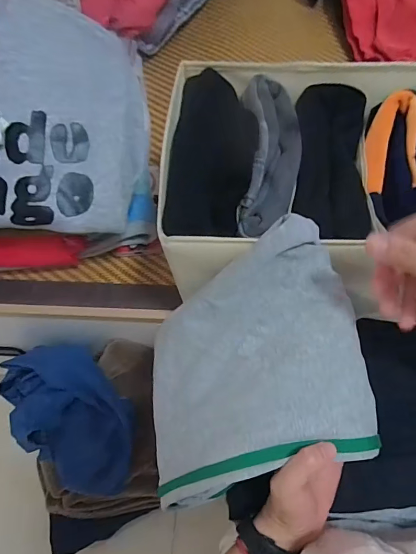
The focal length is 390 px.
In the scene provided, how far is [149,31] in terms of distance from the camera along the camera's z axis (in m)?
0.786

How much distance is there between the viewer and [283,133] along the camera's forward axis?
0.473 metres

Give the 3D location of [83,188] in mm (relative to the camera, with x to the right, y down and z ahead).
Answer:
(-137, -94, 486)

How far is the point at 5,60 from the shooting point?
0.486m

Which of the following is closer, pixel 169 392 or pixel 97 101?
pixel 169 392

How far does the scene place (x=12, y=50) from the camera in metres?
0.488

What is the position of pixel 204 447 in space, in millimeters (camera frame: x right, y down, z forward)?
(-3, 145, 314)

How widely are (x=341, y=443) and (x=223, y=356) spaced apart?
130mm

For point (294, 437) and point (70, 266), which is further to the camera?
point (70, 266)

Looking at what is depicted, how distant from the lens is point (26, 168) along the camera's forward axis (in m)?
0.477

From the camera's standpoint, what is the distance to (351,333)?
324 mm

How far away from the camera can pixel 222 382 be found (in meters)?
0.343

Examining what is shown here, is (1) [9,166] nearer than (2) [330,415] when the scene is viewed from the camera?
No

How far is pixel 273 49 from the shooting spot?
872mm

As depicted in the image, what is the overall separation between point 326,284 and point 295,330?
0.164ft

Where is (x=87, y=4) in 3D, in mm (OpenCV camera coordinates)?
(-172, -395, 681)

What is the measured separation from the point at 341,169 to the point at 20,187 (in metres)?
0.355

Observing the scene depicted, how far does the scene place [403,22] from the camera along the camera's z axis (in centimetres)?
74.5

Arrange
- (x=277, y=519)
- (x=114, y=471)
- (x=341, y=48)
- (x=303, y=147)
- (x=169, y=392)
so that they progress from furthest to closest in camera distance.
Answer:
1. (x=341, y=48)
2. (x=114, y=471)
3. (x=303, y=147)
4. (x=169, y=392)
5. (x=277, y=519)

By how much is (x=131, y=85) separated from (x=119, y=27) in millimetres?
283

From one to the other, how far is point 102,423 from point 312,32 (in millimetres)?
856

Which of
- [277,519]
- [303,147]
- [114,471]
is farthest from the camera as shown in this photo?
[114,471]

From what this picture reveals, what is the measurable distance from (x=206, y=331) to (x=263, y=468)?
0.143 meters
